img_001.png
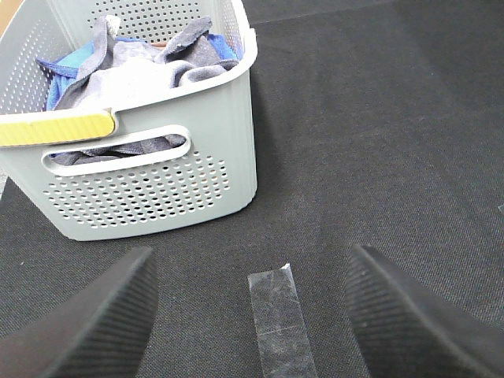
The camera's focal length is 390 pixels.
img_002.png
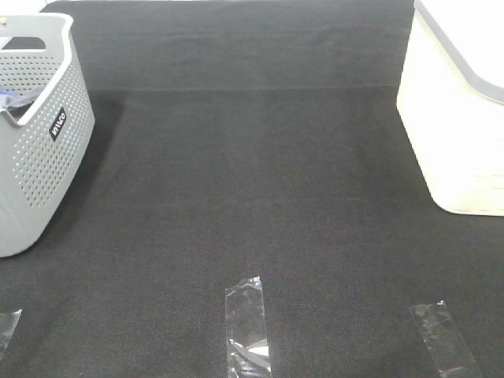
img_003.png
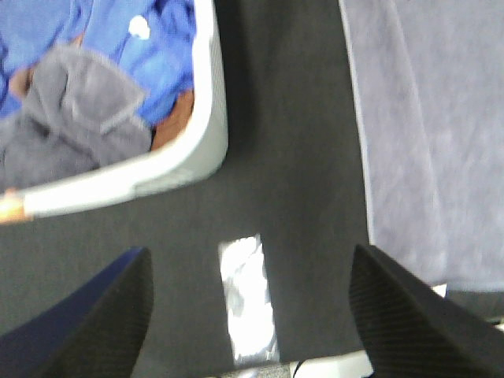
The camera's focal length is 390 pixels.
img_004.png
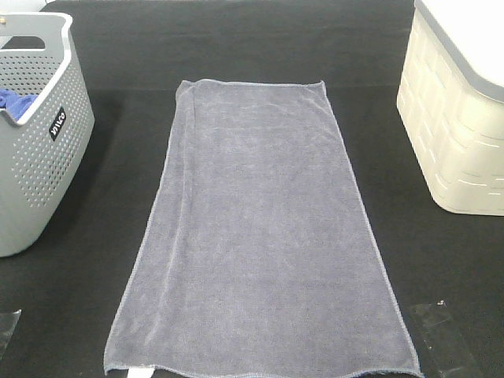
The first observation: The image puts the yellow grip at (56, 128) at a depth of 28 cm.
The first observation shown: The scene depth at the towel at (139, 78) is 43 cm.
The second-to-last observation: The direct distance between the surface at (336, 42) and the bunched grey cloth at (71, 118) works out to 27 cm.
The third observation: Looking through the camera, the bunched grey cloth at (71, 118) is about 35 cm away.
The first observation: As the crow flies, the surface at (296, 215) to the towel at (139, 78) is 23 cm.
